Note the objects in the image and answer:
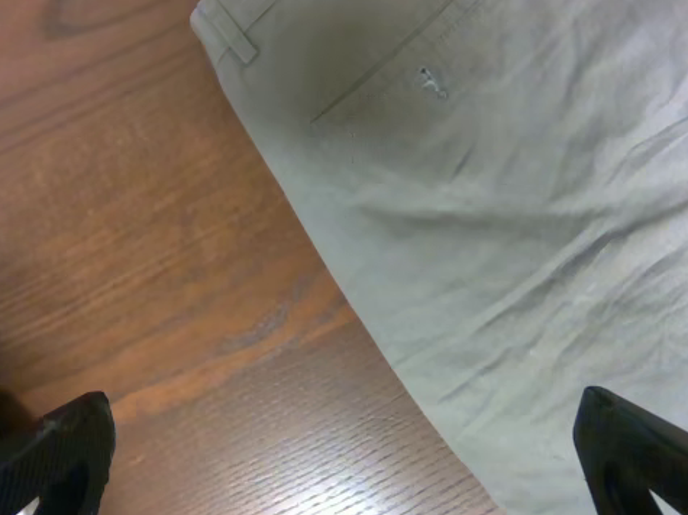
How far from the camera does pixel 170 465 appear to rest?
27.9cm

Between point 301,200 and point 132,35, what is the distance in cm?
15.6

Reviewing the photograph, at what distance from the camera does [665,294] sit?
24.4cm

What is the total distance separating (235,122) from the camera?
0.288 metres

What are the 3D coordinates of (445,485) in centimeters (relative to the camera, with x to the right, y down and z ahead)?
(5.8, 13.0, 26.8)

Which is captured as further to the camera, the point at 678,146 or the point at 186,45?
the point at 186,45

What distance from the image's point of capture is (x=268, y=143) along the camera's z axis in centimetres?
27.5

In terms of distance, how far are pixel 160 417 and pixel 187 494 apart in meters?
0.048

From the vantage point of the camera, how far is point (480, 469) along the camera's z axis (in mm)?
259

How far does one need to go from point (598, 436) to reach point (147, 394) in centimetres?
26.1

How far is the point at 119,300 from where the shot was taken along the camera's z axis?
286 millimetres

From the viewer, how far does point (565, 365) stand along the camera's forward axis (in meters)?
0.249

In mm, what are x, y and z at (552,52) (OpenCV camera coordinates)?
(111, -109, 249)

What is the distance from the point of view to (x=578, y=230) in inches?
9.82

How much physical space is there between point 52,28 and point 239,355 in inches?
9.52

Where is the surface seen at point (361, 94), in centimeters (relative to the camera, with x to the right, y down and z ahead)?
(1.0, -9.3, 26.6)

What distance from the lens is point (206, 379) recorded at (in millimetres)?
281

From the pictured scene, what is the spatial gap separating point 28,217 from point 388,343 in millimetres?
238

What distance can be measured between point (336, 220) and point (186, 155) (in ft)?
0.343

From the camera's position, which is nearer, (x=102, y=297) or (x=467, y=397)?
(x=467, y=397)

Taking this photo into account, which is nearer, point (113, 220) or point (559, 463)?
point (559, 463)
